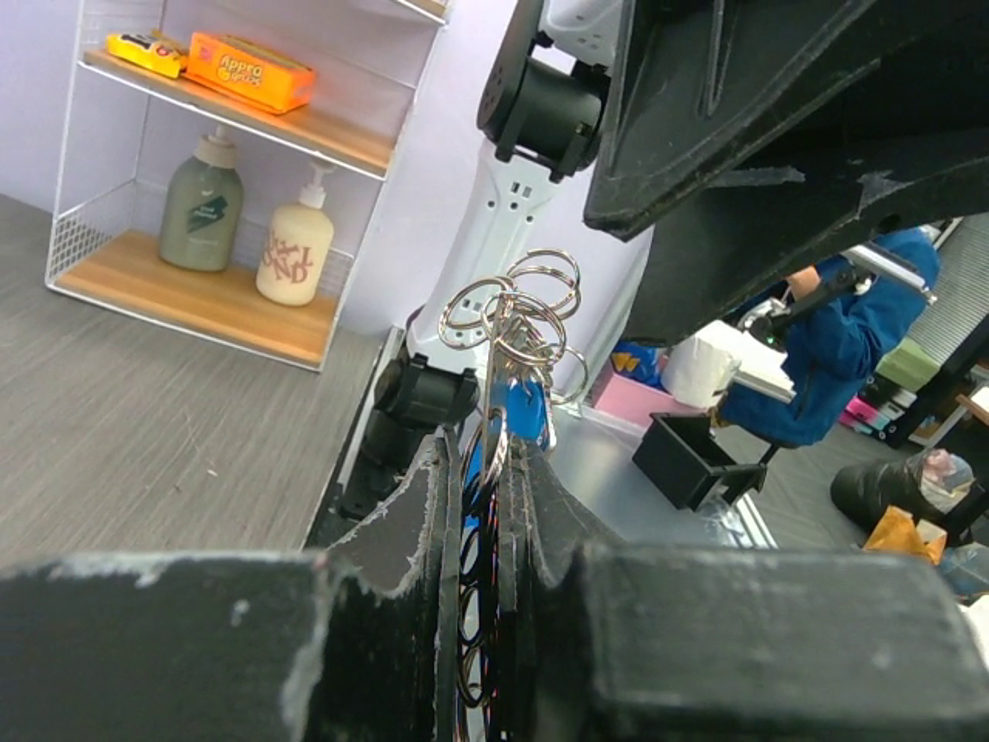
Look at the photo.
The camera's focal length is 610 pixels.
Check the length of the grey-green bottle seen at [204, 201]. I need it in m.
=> 0.176m
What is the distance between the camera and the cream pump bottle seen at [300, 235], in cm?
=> 76.4cm
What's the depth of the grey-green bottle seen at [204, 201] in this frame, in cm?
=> 73.3cm
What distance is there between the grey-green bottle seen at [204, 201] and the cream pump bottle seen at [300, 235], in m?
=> 0.117m
